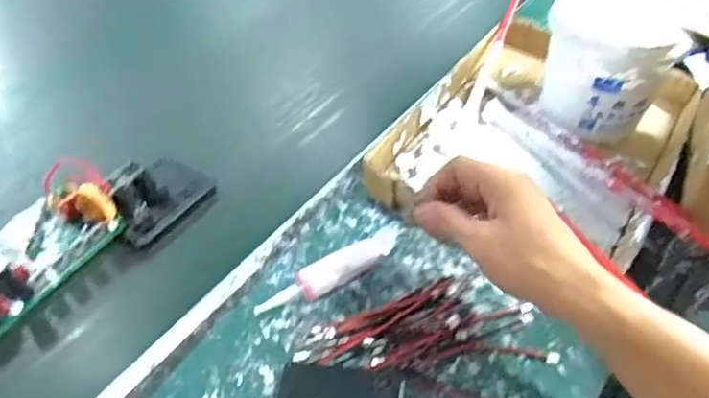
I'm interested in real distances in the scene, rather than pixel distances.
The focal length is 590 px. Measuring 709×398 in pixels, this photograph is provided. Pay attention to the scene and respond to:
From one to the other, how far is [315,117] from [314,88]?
4.90 inches

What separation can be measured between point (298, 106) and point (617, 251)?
1.91m

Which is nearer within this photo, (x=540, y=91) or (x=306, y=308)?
(x=306, y=308)

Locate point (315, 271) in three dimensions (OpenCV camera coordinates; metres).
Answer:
(-0.032, 0.058, 0.477)

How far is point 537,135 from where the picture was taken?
58.9 centimetres

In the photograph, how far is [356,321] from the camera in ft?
1.52

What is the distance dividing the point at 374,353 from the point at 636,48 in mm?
346

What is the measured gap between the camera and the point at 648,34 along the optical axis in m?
0.52

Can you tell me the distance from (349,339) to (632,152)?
360mm

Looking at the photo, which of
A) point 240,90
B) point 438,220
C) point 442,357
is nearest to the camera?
point 438,220

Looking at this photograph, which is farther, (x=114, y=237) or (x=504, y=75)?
(x=504, y=75)

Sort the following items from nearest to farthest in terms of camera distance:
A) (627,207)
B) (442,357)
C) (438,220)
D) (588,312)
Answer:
(588,312), (438,220), (442,357), (627,207)

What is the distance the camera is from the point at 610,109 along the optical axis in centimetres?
56.6

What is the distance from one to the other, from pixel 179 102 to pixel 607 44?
175.3 centimetres

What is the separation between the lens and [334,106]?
236.8 centimetres

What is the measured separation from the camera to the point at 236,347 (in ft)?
1.50

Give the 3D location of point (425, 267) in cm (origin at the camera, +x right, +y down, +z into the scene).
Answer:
(6.0, 5.7, 49.9)

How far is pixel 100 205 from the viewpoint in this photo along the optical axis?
53.0cm

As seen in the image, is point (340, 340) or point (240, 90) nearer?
point (340, 340)

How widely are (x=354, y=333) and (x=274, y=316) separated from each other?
0.219 feet

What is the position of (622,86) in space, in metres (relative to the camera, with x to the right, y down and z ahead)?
(0.249, -0.104, 0.548)

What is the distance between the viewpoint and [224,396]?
431mm

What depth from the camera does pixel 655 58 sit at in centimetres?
52.3
